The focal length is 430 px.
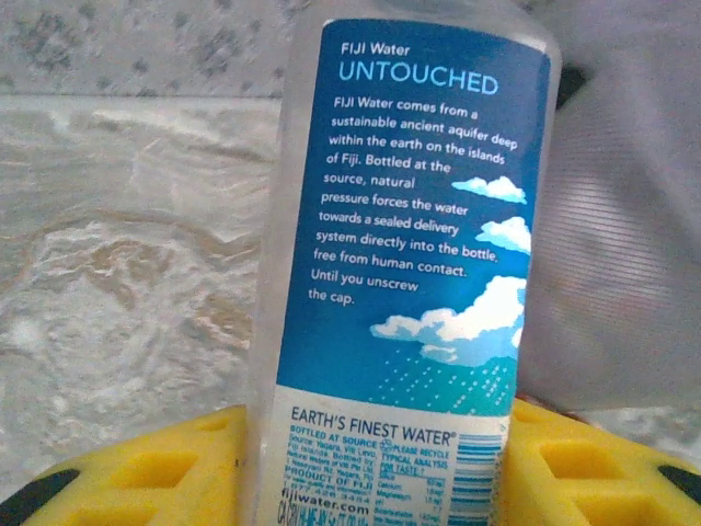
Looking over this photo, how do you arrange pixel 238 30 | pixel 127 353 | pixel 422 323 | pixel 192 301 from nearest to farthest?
pixel 422 323 → pixel 127 353 → pixel 192 301 → pixel 238 30

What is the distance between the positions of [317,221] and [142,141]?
0.319m

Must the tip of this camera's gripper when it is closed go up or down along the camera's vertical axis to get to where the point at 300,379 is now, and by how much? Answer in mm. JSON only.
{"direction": "up", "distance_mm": 17}

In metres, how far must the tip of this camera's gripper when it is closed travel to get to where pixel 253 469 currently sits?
0.028

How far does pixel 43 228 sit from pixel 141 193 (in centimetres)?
6.6

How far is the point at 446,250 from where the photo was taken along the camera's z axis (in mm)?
66

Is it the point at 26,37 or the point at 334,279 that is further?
the point at 26,37

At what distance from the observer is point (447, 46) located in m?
0.068

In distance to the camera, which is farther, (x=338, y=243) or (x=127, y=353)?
(x=127, y=353)

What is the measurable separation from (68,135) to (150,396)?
19.9cm

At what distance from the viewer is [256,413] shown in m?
0.073

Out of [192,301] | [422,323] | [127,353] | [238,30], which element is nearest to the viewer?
[422,323]

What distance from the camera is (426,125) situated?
2.65 inches

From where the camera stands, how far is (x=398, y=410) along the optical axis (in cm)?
6.5

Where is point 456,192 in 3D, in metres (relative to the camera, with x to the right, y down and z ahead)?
(0.016, -0.011, 0.067)

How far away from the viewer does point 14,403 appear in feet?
0.786

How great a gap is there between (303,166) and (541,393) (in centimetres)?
30.9

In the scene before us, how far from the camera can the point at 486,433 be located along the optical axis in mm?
67

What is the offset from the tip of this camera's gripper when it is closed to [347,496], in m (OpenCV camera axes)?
(-0.003, 0.001, -0.028)

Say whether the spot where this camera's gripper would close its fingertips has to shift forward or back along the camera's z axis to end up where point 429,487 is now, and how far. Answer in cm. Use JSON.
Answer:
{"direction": "back", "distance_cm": 2.8}

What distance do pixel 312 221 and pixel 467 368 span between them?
1.32 inches

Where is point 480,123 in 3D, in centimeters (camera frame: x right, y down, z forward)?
(2.0, -2.2, 6.8)

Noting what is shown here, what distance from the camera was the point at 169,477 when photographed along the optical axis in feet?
0.233

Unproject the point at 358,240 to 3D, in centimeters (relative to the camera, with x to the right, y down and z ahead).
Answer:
(0.0, -0.4, 6.8)

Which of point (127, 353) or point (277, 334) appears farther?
point (127, 353)

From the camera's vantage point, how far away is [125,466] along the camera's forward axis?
66 mm

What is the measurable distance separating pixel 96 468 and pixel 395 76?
0.076 meters
